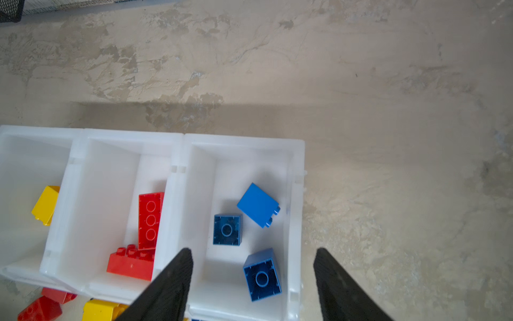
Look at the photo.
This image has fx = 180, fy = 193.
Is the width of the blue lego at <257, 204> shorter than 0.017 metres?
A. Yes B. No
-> B
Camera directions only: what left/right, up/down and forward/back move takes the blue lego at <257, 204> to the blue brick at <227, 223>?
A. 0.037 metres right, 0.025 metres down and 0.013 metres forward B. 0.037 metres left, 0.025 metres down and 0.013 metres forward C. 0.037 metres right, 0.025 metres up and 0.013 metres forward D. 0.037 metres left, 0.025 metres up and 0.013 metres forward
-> B
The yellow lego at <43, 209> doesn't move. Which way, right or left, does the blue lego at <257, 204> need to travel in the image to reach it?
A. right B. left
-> B
